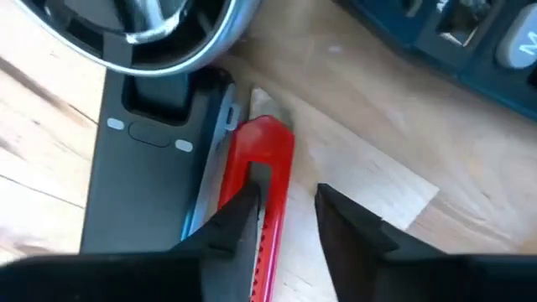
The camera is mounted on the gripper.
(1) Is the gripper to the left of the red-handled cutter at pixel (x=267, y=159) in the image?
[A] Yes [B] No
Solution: B
